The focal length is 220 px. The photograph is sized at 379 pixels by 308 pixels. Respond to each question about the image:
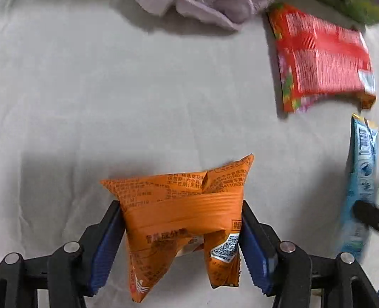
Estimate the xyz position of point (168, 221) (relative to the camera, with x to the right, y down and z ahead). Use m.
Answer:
(-0.009, 0.030, 0.093)

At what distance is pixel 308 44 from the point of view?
13.1 centimetres

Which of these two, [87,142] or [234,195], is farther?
[87,142]

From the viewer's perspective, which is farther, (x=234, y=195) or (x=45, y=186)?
(x=45, y=186)

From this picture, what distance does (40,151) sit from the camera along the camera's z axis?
4.72 inches

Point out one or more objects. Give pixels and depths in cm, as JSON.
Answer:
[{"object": "orange snack pouch", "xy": [182, 218], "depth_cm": 9.2}]

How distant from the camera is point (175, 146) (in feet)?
0.437

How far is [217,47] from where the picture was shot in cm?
13.5

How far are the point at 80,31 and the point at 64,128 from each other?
0.235 ft

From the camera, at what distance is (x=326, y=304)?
0.056 m

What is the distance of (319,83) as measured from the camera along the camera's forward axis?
5.24 inches

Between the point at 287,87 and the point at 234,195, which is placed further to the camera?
the point at 287,87

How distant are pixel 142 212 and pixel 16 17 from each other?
0.629 feet

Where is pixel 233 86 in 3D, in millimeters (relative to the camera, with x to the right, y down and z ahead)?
(30, -44, 137)

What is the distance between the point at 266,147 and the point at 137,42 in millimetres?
113

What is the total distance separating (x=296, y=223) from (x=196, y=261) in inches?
3.21

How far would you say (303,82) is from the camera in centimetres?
13.4

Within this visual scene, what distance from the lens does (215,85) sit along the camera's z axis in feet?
0.446
